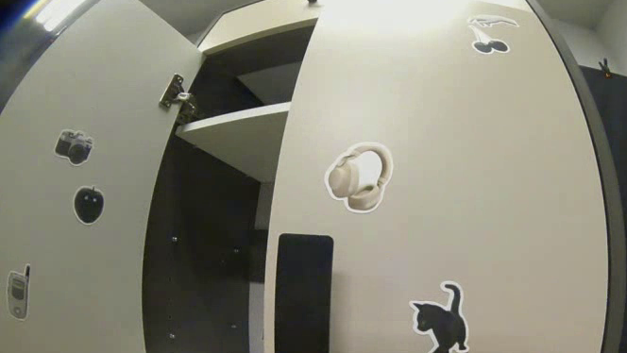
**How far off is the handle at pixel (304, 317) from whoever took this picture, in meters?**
Around 0.157 meters.

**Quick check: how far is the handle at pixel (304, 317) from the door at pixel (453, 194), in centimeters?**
approx 13.6 centimeters

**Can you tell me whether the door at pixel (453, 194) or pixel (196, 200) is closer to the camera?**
The door at pixel (453, 194) is closer to the camera.

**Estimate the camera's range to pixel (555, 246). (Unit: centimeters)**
The depth is 15.3 centimeters.

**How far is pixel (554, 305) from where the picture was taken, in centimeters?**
Close to 13.6 centimeters.

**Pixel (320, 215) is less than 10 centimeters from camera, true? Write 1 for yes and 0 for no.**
0

